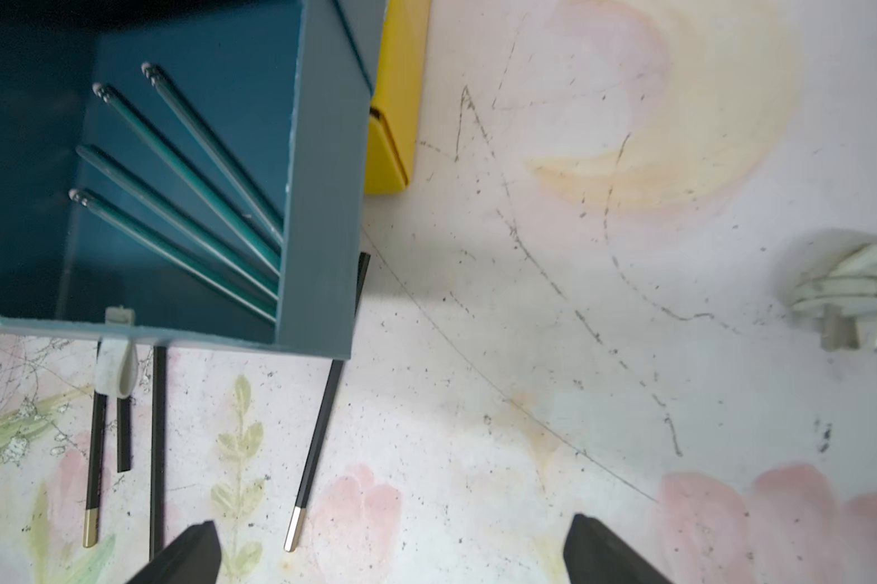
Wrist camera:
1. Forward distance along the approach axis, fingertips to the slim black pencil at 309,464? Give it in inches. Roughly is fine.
4 inches
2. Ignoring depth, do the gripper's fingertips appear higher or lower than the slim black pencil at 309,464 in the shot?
lower
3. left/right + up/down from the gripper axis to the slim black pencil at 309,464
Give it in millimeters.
50 millimeters to the left and 85 millimeters down
